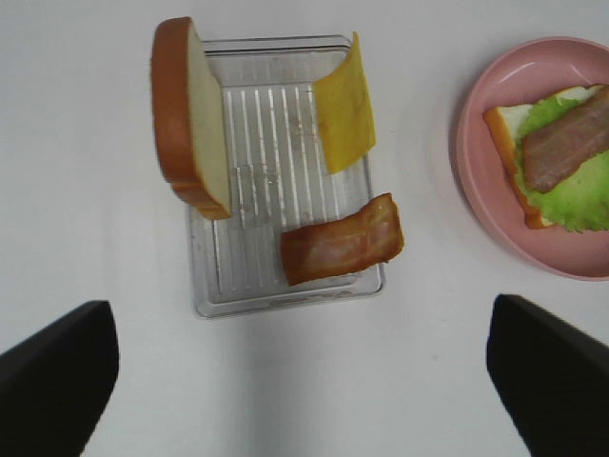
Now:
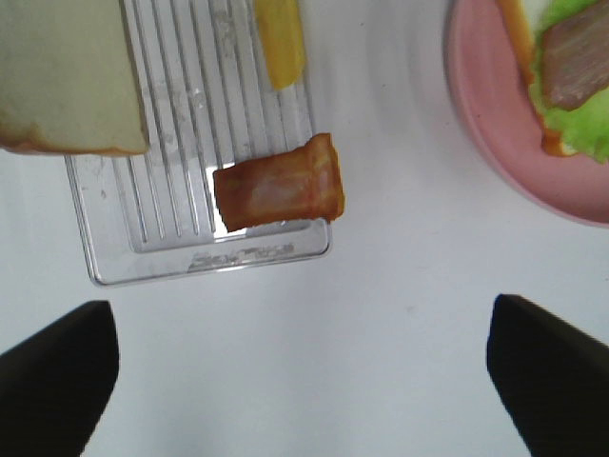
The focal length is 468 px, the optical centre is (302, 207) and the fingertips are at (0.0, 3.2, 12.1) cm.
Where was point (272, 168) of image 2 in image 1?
[327, 232]
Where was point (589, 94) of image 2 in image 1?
[556, 182]
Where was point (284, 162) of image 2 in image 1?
[337, 227]
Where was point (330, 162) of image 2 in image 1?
[391, 213]
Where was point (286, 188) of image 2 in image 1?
[338, 249]
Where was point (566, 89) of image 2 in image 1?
[541, 178]
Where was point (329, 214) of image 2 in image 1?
[386, 257]
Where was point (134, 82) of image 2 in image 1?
[226, 163]
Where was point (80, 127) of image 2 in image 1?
[212, 181]
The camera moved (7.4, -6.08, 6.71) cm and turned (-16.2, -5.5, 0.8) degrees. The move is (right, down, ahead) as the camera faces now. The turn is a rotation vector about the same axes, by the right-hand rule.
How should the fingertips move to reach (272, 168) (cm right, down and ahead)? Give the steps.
Same point in image 1: (327, 232)
Lens distortion: small
Corrected for the turn = (327, 232) rotated by (16.2, 5.5, -0.8) degrees = (373, 97)
Shift in x = 373 − 272 = 101 px
Pixels from centre = 373 − 302 = 71 px
Depth = (focal length × move right − pixels from centre × move ahead) / shift = (468 × 7.4 − 71 × 6.71) / 101 = (3463.2 − 476.41) / 101 = 2986.79 / 101 = 29.6 cm
Right of the camera = (x − centre x) × depth / focal length = (272 − 302) × 29.6 / 468 = -1.9 cm
Down from the camera = (y − centre y) × depth / focal length = (168 − 207) × 29.6 / 468 = -2.5 cm
Offset = (right, down, depth) − fingertips = (-1.9, -2.5, 29.6) − (0.0, 3.2, 12.1) = (-1.9, -5.7, 17.5) cm
Between the fingers? no
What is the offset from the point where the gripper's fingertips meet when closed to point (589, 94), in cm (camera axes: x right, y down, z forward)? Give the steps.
Same point in image 1: (556, 182)
Lens distortion: small
Corrected for the turn = (556, 182) rotated by (16.2, 5.5, -0.8) degrees = (635, 33)
Shift in y = 33 − 94 = -61 px
Pixels from centre = 33 − 207 = -174 px
Depth = (focal length × move down − pixels from centre × move ahead) / shift = (468 × (-6.08) − (-174) × 6.71) / (-61) = (-2845.44 − (-1167.54)) / (-61) = -1677.9 / (-61) = 27.5 cm
Right of the camera ≈ 16.6 cm
Down from the camera ≈ -6.5 cm
Offset = (right, down, depth) − fingertips = (16.6, -6.5, 27.5) − (0.0, 3.2, 12.1) = (16.6, -9.7, 15.4) cm
Between the fingers? no
